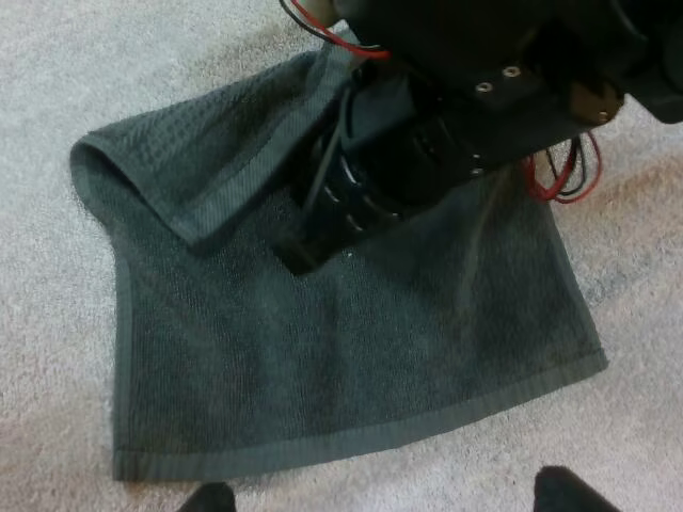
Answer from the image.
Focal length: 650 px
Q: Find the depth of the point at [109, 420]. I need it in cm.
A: 32
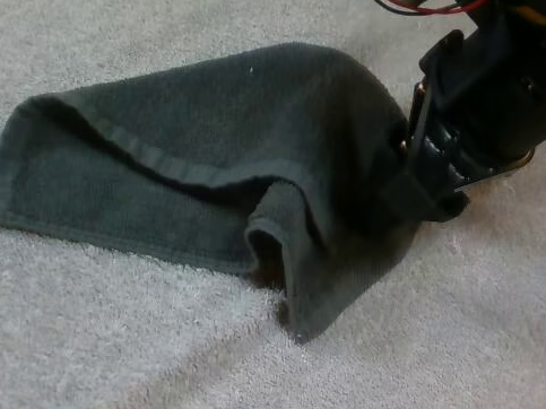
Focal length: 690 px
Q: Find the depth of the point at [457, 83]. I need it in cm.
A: 30
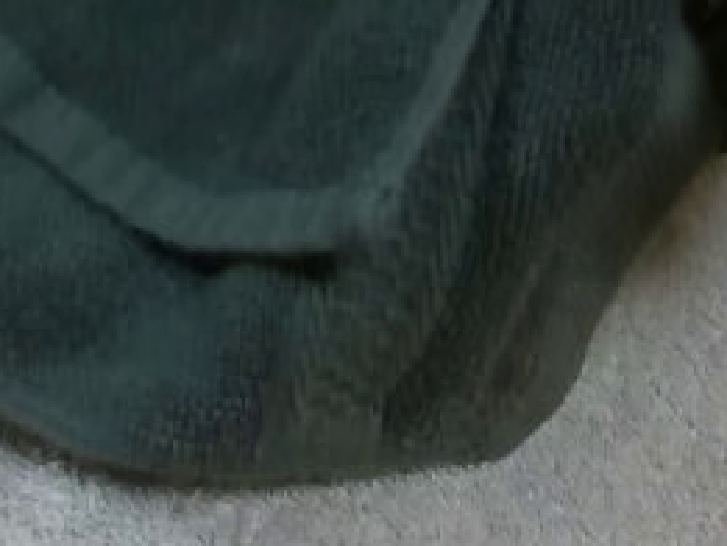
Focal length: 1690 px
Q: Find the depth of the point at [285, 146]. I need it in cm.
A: 32
